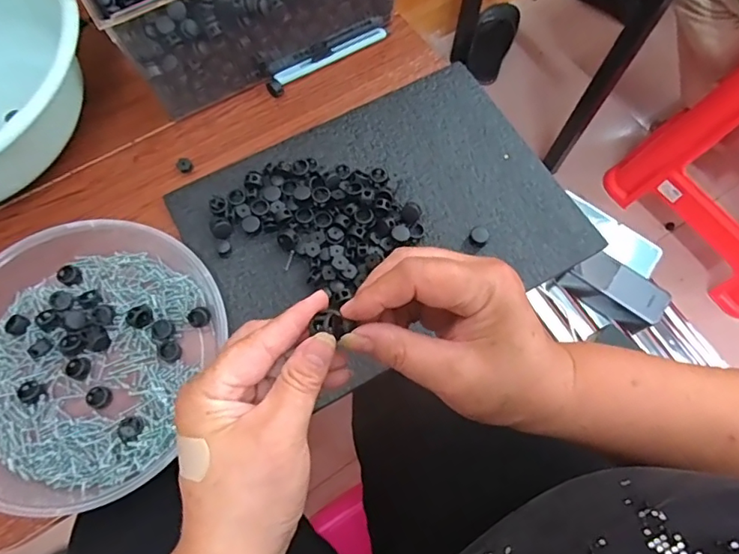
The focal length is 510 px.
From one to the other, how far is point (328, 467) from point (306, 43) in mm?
607

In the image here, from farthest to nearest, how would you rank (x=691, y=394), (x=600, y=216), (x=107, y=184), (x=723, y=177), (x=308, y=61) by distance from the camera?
(x=723, y=177) → (x=600, y=216) → (x=308, y=61) → (x=107, y=184) → (x=691, y=394)

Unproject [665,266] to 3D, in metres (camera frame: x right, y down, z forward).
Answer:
(0.611, -0.022, 1.056)

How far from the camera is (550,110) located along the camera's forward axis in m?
1.252

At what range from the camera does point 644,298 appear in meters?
0.652

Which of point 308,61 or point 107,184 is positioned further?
point 308,61

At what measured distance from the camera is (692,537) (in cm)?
17.0

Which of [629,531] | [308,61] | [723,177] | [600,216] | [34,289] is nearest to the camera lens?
[629,531]

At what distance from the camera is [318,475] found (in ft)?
2.619

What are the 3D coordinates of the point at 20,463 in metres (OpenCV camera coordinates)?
(-0.271, 0.145, 0.398)

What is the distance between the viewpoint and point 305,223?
472mm

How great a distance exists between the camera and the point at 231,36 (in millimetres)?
493

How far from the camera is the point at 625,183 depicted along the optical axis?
107.7cm

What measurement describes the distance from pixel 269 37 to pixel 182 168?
0.158 meters

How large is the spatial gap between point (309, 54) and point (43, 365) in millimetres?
406

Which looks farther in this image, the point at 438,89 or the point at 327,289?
the point at 438,89

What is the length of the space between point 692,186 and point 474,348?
3.022 ft

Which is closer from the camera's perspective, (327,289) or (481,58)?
(327,289)

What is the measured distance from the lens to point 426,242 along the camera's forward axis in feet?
1.546

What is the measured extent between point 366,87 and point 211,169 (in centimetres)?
18.7

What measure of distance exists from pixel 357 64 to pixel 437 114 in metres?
0.115

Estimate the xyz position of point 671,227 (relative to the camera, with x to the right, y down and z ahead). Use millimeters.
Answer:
(638, -105, 1080)

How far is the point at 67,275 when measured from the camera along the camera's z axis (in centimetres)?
46.4
